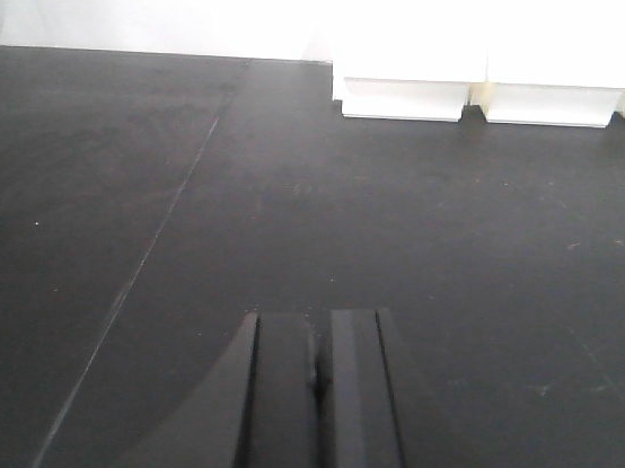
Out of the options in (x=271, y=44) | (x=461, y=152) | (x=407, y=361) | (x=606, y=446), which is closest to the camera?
(x=407, y=361)

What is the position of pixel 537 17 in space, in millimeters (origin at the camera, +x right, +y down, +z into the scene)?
(292, -281, 717)

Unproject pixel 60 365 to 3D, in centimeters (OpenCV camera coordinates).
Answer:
(-13.5, 7.1, 30.5)

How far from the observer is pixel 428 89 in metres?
0.583

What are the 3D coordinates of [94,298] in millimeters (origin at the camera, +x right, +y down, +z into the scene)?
(-135, 40, 351)

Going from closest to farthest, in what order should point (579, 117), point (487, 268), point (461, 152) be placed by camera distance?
point (487, 268) < point (461, 152) < point (579, 117)

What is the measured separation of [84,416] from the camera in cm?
27.9

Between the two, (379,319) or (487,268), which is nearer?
(379,319)

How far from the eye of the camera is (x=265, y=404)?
3.46 inches

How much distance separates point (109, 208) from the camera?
0.437 m

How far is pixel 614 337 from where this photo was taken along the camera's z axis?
1.108 feet

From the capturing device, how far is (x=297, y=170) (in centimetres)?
49.8

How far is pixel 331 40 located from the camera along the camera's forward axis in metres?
0.771

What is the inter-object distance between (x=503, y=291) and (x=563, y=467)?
125 mm

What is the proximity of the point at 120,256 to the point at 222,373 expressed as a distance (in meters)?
0.316

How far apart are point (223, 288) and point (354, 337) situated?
0.268 metres

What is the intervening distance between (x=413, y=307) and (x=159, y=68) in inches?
21.11

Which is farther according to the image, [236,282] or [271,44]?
[271,44]

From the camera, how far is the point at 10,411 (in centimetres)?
28.1

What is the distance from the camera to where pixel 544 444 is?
0.897ft

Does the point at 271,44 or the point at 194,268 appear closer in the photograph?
the point at 194,268

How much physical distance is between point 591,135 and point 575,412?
15.05 inches
